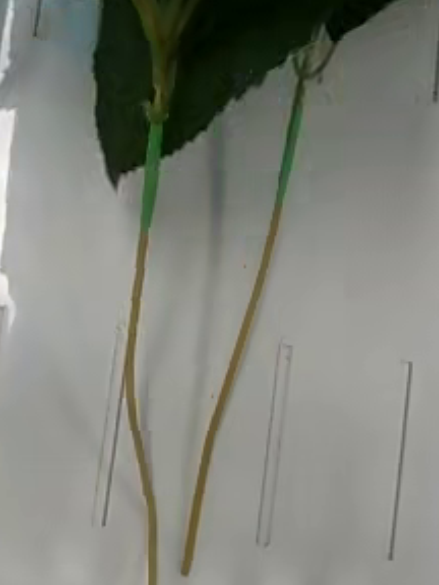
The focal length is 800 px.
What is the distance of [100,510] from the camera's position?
0.29 metres

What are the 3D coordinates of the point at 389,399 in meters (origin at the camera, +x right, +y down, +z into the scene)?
(0.064, 0.040, 0.305)

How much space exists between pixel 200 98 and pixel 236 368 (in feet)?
0.33

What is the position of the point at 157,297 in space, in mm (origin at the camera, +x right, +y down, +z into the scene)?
(-23, 2, 298)

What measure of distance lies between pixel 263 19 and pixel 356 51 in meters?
0.07

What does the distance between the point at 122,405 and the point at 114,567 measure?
5.8 cm

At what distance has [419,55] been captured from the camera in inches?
12.70

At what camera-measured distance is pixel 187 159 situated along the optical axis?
30.6 centimetres

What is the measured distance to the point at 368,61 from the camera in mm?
320

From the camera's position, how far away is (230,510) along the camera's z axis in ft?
0.96

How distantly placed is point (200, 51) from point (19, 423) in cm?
14.6

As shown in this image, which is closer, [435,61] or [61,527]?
[61,527]

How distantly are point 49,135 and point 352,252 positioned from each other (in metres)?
0.12

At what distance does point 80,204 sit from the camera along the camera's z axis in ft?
0.98

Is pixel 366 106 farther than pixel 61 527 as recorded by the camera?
Yes

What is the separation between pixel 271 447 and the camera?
297 mm

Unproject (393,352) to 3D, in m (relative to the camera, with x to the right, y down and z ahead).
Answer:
(0.066, 0.023, 0.307)

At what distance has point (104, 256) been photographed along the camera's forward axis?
0.30 metres

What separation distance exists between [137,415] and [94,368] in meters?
0.02

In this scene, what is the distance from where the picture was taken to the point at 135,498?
0.29 metres
